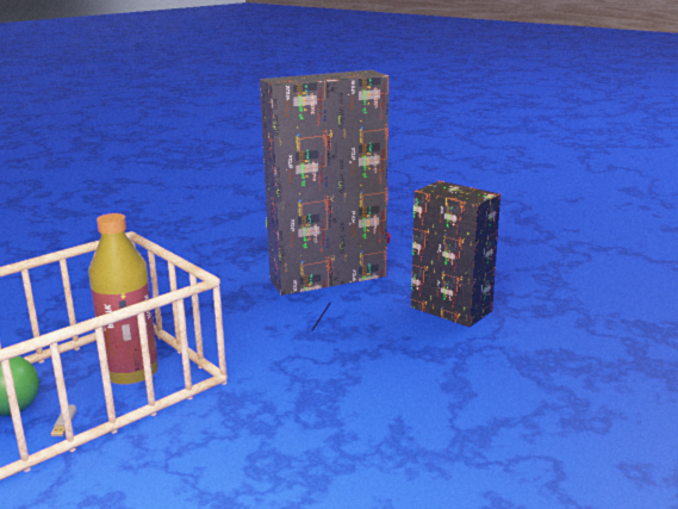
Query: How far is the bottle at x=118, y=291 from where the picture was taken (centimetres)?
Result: Roughly 83.7 cm
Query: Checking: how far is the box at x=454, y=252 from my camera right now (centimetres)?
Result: Roughly 97.8 cm
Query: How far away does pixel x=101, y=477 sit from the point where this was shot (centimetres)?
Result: Roughly 72.9 cm
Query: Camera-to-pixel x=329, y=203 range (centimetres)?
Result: Roughly 107.2 cm
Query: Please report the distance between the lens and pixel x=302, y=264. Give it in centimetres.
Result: Roughly 109.0 cm
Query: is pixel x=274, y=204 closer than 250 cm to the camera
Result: Yes
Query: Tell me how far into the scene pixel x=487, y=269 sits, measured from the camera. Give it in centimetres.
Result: Roughly 100.0 cm
